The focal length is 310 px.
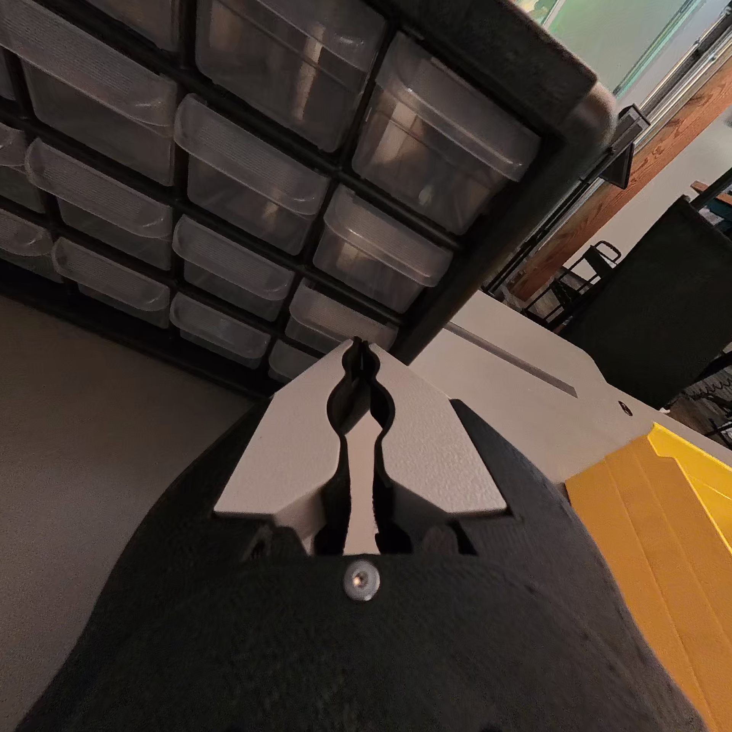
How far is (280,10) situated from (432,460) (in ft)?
0.413

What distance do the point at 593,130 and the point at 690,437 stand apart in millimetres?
910

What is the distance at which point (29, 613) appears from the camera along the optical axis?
0.388 feet

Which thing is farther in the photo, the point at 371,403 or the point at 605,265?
the point at 605,265

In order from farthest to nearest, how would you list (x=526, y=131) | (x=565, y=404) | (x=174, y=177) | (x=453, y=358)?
(x=565, y=404) > (x=453, y=358) > (x=174, y=177) > (x=526, y=131)

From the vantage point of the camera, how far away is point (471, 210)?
119mm

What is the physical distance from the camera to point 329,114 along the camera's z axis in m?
0.106

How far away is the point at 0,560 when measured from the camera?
0.403ft

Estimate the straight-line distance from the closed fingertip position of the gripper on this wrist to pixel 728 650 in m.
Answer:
0.272

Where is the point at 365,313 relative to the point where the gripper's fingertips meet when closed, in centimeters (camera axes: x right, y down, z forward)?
(0.1, -1.4, 0.7)

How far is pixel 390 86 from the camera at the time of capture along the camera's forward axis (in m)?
0.091

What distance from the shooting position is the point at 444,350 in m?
0.375

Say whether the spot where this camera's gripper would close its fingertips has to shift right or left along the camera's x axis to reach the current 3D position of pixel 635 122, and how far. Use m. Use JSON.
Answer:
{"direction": "right", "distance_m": 1.293}

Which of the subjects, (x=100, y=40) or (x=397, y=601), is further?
(x=100, y=40)

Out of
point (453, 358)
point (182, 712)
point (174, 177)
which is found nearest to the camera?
point (182, 712)

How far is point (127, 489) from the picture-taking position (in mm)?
155

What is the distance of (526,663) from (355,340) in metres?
0.103

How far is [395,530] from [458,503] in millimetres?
154

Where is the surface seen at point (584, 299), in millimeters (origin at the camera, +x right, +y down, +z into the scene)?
(1244, -381, 1747)

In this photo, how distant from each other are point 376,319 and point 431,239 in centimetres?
4.9

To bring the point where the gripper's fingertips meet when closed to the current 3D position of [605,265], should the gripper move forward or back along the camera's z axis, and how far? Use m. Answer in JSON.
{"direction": "forward", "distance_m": 1.694}

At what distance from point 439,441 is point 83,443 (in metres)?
0.183

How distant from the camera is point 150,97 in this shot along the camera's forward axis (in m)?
0.106

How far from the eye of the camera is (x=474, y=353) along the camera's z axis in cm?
40.7

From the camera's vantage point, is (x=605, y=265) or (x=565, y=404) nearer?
(x=565, y=404)

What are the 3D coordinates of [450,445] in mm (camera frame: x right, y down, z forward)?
(22, 21, 80)

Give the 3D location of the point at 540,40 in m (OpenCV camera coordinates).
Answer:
(0.045, -0.084, 0.079)
